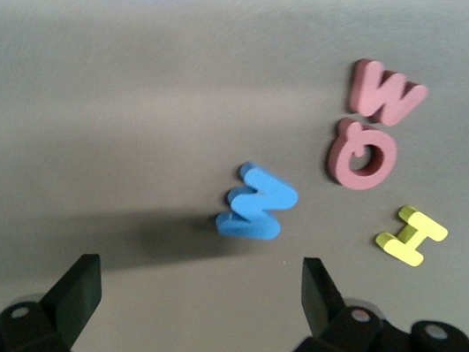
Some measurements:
Input: How far above or below the gripper's pointing line does the W-shaped letter @ 267,193 sit in the in-hand camera? Use cm. Positive means down.
Output: -3.8
Input: Camera view: the W-shaped letter @ 267,193 left or right of the gripper?
Output: right
Input: Camera-to-W-shaped letter @ 267,193 range? Use cm.
Output: 16.6
Input: lateral delta fingertips to the pink letter @ 355,135
Use cm. Use signs: + is left.
Output: -7.3
Input: i need the depth for the pink letter @ 355,135
Use cm.
Output: 16.3
